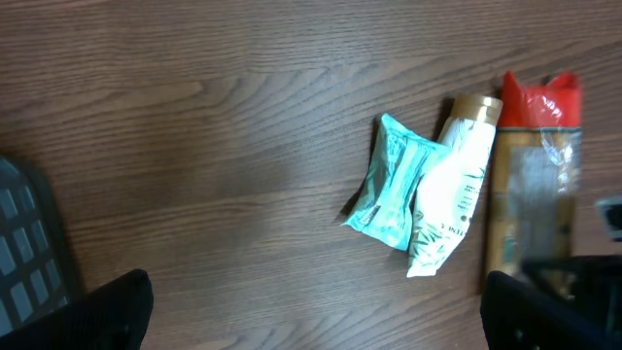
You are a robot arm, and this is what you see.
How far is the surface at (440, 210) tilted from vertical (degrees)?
Roughly 85°
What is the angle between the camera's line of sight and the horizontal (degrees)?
Roughly 78°
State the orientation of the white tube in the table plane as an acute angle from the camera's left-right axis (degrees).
Roughly 78°
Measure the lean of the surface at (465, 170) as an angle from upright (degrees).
Roughly 64°
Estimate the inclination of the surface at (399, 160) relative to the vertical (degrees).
Roughly 78°
